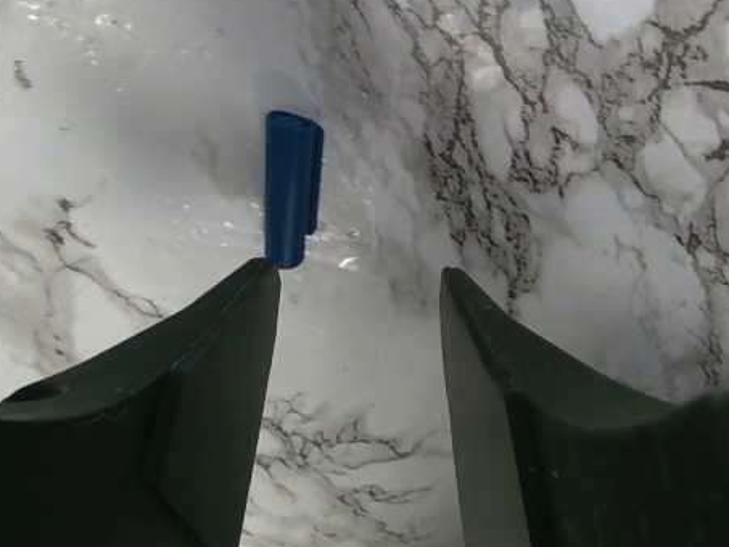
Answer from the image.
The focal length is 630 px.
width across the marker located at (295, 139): 1.4 centimetres
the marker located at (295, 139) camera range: 15.3 centimetres
